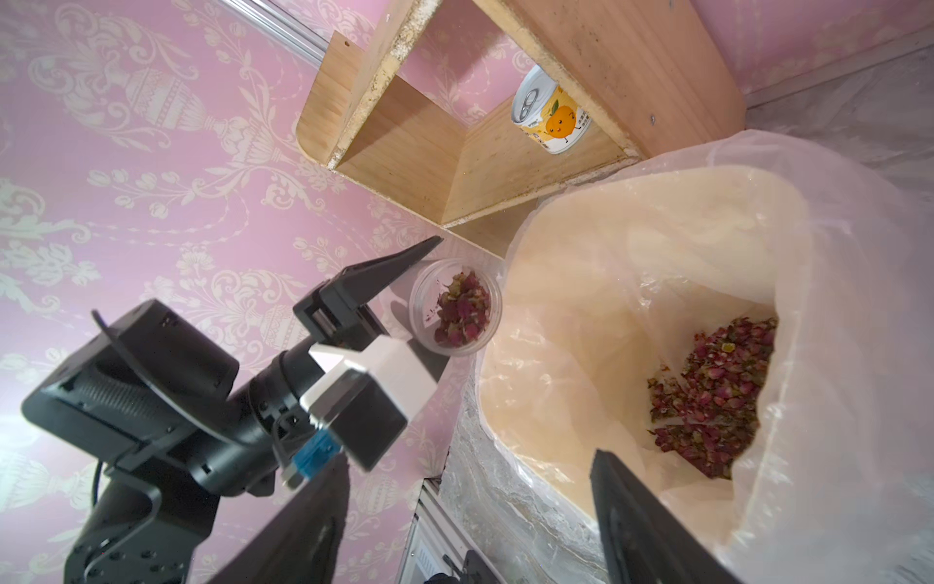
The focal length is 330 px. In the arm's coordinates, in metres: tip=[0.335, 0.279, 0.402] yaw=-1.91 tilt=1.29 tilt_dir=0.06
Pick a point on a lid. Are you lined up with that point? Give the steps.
Lid: pixel (536, 88)
Going straight down, the gripper lands at: (689, 503)
Gap right in the image ≈ -0.011 m
Gap up in the image ≈ 0.361 m
Image right, in the arm's axes = (cos(yaw), sin(yaw)) = (cos(-1.91), sin(-1.91)) = (-0.333, -0.943)
Image up, in the arm's axes = (-sin(yaw), cos(yaw)) = (0.943, -0.333)
Move = gap right · image right + gap up · image up = -0.011 · (-0.333, -0.943) + 0.361 · (0.943, -0.333) = (0.344, -0.110) m
Target = tip + move = (0.335, 0.279) + (0.344, -0.110) = (0.679, 0.169) m
Distance to move = √(0.344² + (-0.110)²) = 0.361 m
Lined up (within 0.02 m)? 0.361 ≥ 0.02, so no
